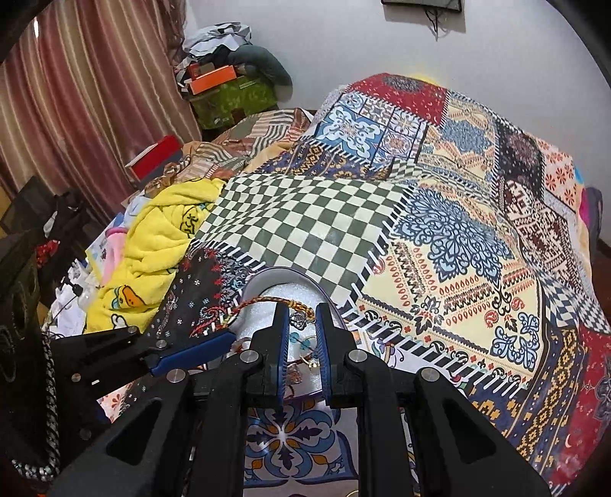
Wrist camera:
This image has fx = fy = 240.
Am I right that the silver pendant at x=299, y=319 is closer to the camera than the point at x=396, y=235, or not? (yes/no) Yes.
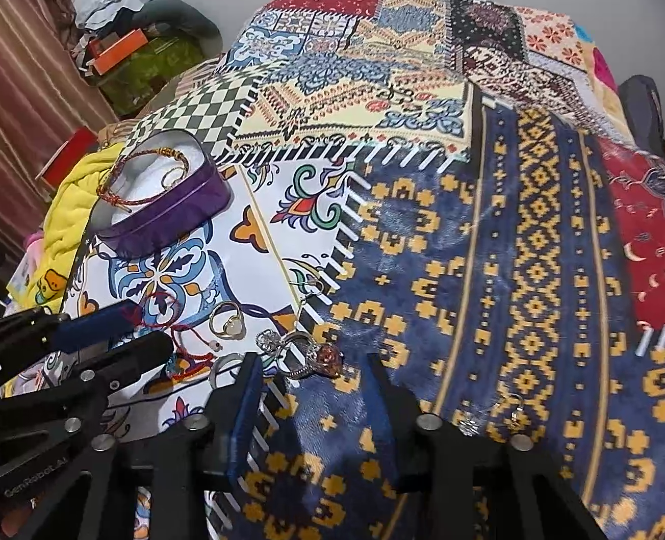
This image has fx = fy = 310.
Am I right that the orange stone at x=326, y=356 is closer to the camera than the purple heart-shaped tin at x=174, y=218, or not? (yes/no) Yes.
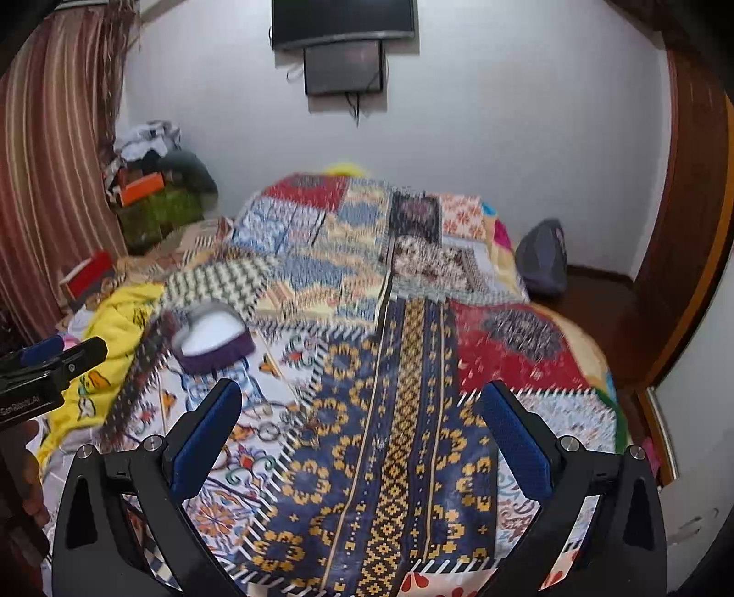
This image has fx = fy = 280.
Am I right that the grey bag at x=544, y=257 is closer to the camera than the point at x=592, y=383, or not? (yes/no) No.
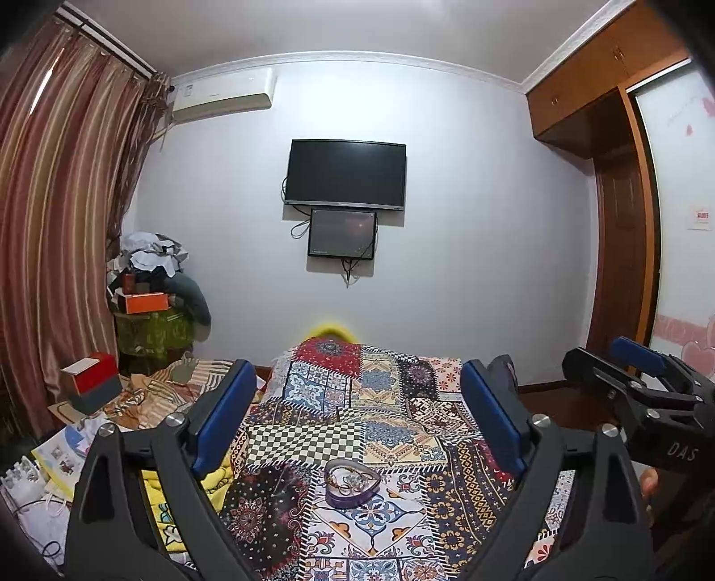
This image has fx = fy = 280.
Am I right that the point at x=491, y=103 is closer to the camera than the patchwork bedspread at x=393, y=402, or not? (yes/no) No.
